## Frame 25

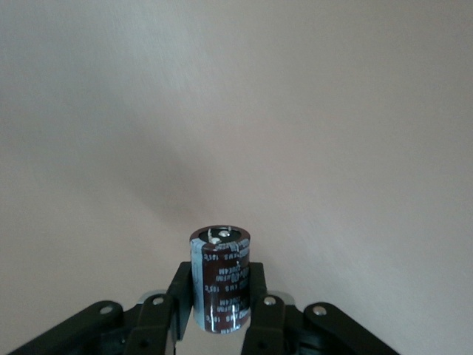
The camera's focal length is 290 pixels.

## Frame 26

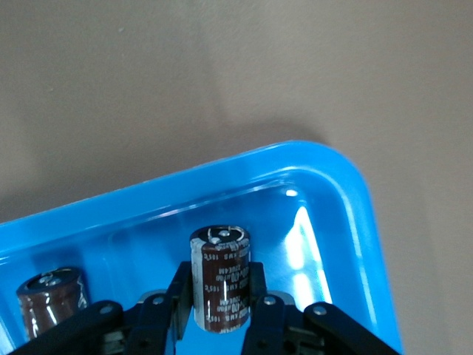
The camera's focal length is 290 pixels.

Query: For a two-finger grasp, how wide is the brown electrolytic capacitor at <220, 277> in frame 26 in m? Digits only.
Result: 0.027
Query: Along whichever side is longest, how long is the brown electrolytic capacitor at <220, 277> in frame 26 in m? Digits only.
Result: 0.052
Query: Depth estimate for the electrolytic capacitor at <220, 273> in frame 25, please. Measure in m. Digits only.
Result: 0.131
